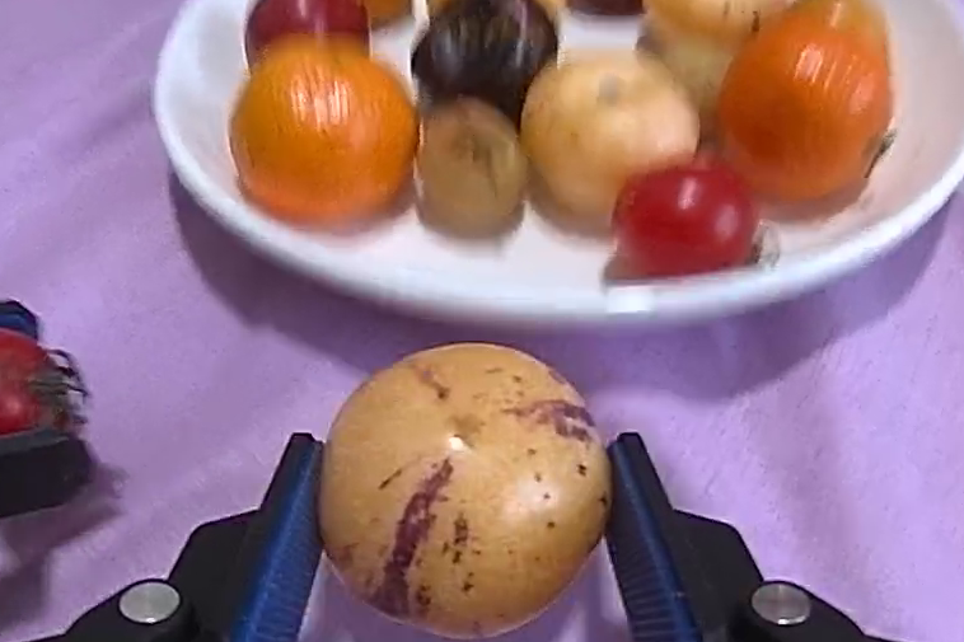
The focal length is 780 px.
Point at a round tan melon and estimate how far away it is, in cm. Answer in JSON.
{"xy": [466, 484], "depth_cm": 9.9}
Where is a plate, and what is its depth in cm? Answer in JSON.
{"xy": [920, 178], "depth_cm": 16.5}
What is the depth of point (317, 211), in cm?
18.9
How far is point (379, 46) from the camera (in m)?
0.27
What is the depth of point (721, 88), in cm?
19.1
